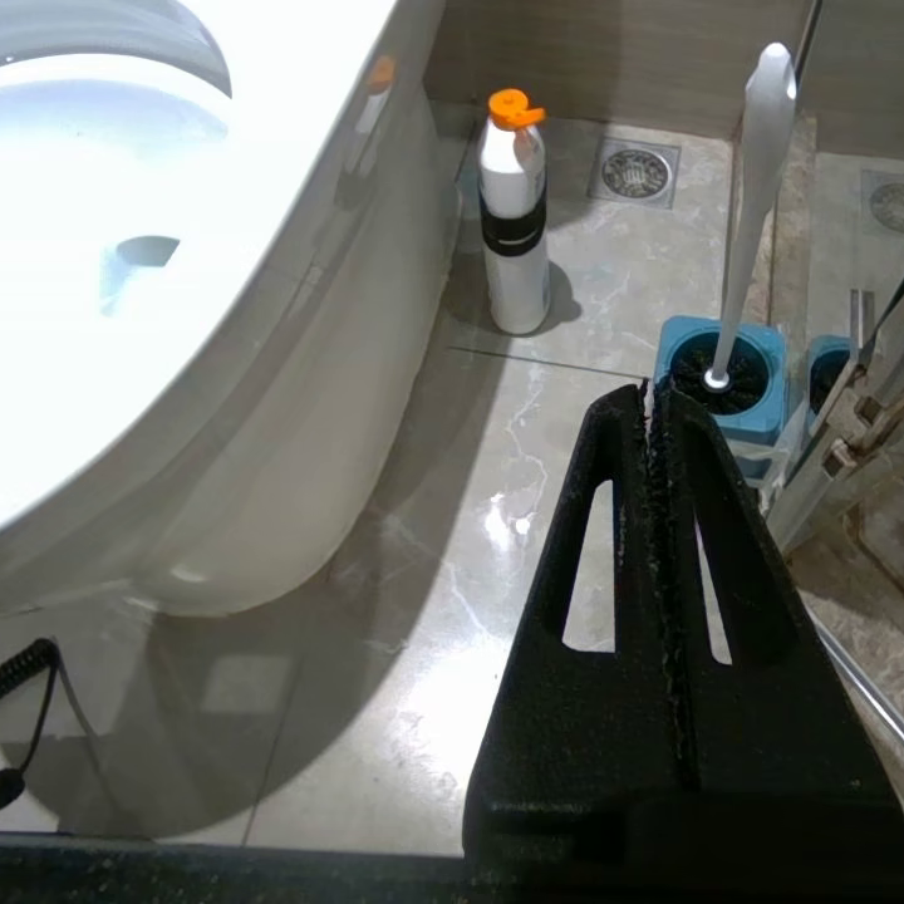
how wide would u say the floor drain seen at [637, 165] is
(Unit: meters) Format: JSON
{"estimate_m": 0.096}
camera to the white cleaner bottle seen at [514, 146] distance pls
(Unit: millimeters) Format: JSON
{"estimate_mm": 621}
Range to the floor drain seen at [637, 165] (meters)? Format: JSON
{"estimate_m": 0.952}
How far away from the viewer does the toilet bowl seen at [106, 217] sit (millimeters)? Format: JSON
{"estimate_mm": 606}
